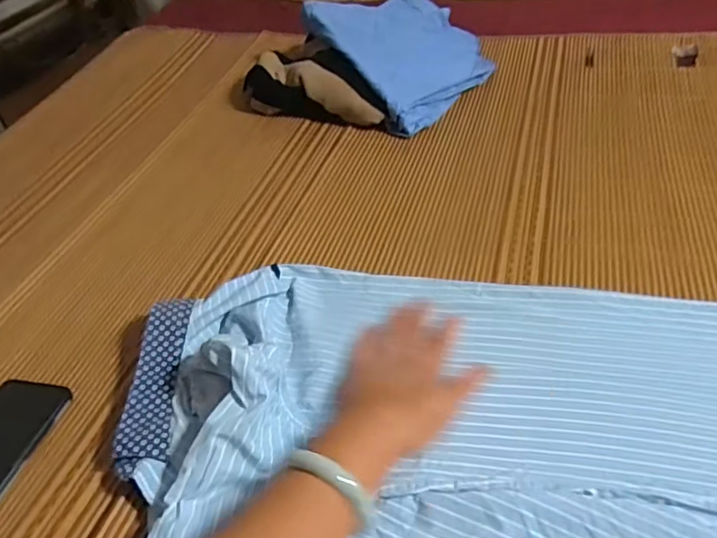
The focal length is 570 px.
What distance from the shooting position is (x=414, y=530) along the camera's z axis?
0.408 metres

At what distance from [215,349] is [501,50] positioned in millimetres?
773

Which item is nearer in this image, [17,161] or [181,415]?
[181,415]

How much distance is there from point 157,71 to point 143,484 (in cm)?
81.8

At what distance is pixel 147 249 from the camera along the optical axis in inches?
27.23

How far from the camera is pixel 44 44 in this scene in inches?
79.80

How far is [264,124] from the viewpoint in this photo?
0.890 m

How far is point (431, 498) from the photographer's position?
1.368 ft

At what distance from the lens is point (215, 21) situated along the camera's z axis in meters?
1.282

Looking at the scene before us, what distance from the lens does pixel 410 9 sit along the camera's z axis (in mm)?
970

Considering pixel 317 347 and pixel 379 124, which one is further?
pixel 379 124

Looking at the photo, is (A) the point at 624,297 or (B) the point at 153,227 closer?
(A) the point at 624,297

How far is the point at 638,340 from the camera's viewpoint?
506 mm

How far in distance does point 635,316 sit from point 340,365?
27.6 centimetres

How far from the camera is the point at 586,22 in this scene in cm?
116.2

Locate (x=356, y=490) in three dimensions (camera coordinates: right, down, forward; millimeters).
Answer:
(-1, 144, 370)

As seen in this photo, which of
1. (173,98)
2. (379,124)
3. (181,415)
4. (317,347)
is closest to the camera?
(181,415)

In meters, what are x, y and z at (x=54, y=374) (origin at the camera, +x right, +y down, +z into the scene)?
(-0.294, 0.102, 0.550)

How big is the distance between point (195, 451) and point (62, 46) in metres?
2.188

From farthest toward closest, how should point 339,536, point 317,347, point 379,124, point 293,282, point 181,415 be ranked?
1. point 379,124
2. point 293,282
3. point 317,347
4. point 181,415
5. point 339,536

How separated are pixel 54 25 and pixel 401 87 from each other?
178.1cm

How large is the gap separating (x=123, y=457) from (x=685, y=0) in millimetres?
1266

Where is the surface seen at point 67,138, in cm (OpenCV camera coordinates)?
(-45.1, -20.3, 87.9)
